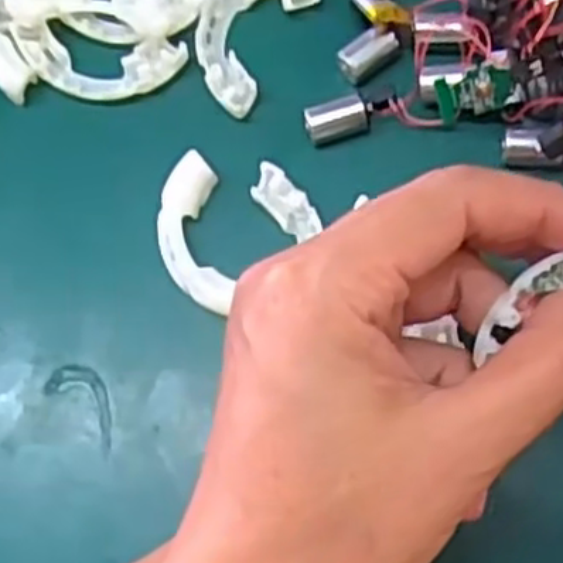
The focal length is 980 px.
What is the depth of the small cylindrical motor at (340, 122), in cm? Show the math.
Endpoints: (306, 130), (370, 109)
Real size ≈ 2.2 cm
Apparent size = √((370 − 306)² + (130 − 109)²) = 67 px
Distance from the camera = focal length × real size ÷ apparent size = 980 × 2.2 ÷ 67 = 32.2 cm
